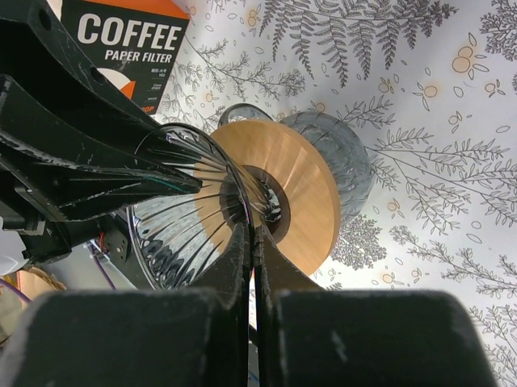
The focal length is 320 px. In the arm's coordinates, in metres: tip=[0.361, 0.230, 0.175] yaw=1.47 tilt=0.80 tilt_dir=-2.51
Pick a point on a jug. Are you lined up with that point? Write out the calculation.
Jug: at (339, 156)
Where the gripper would land if lowered vertically: (304, 199)
Offset right in the image ≈ -0.017 m (measured in the arm's xy plane; from this camera angle, the point appears right of the landing spot)
Offset up in the image ≈ 0.006 m
Image right, in the arm's axes = (cos(yaw), sin(yaw)) = (cos(1.47), sin(1.47)) = (0.101, 0.995)
Image up, in the arm's axes = (-sin(yaw), cos(yaw)) = (-0.995, 0.101)
Move = offset right × image right + offset up × image up = -0.017 × (0.101, 0.995) + 0.006 × (-0.995, 0.101) = (-0.008, -0.016) m
New position = tip + move = (0.361, 0.230) + (-0.008, -0.016) = (0.353, 0.214) m
Distance to move = √((-0.008)² + (-0.016)²) = 0.018 m
Lined up (within 0.02 m)? 0.018 < 0.02, so yes
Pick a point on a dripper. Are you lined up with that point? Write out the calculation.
Dripper: at (190, 218)
Where the gripper would land if lowered vertically: (304, 199)
Offset right in the image ≈ -0.076 m
Offset up in the image ≈ -0.022 m
Image right, in the arm's axes = (cos(yaw), sin(yaw)) = (cos(1.47), sin(1.47)) = (0.101, 0.995)
Image up, in the arm's axes = (-sin(yaw), cos(yaw)) = (-0.995, 0.101)
Move = offset right × image right + offset up × image up = -0.076 × (0.101, 0.995) + (-0.022) × (-0.995, 0.101) = (0.014, -0.078) m
New position = tip + move = (0.361, 0.230) + (0.014, -0.078) = (0.375, 0.152) m
Distance to move = √(0.014² + (-0.078)²) = 0.079 m
Lined up (within 0.02 m)? 0.079 ≥ 0.02, so no
